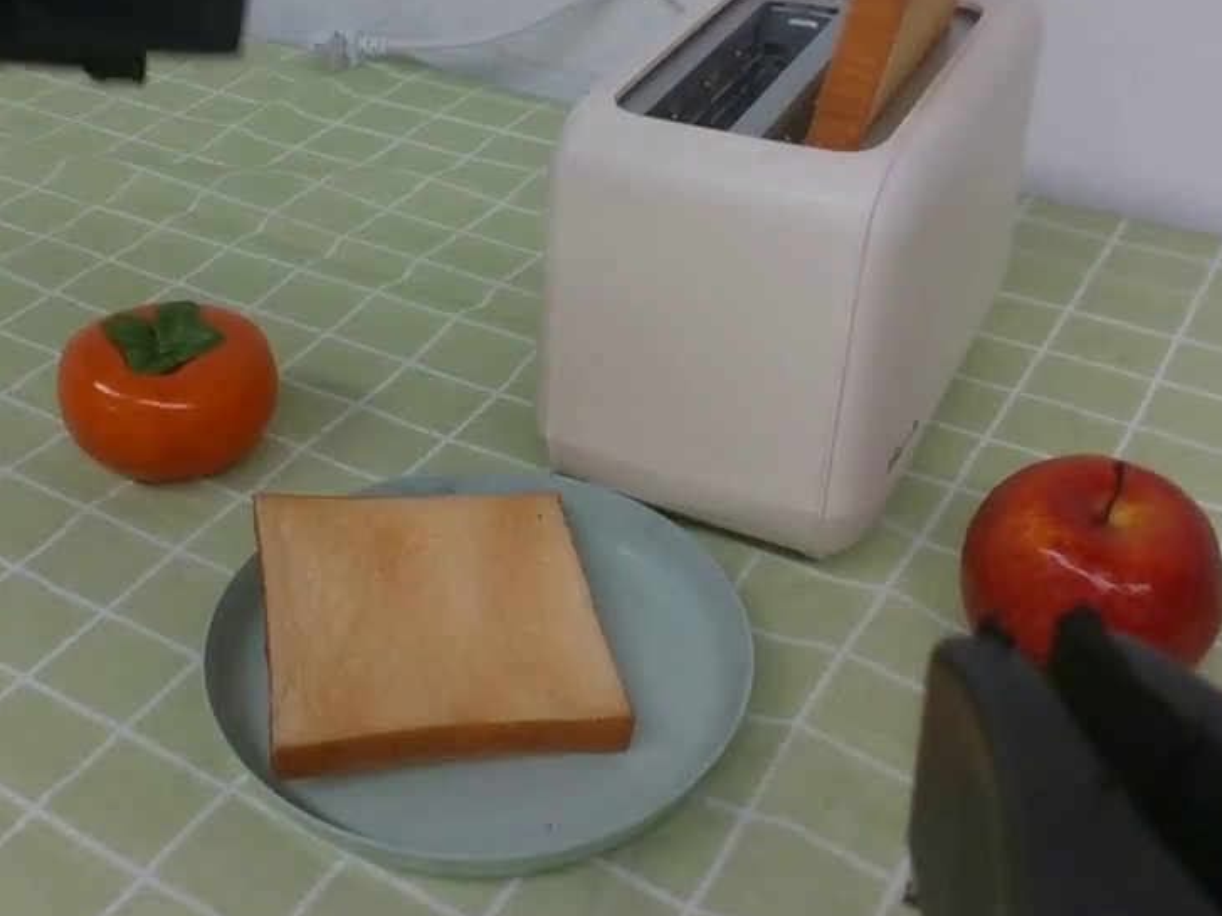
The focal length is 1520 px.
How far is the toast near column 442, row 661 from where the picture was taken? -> Roughly 19.7 inches.
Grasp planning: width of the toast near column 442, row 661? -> It measures about 4.5 inches.
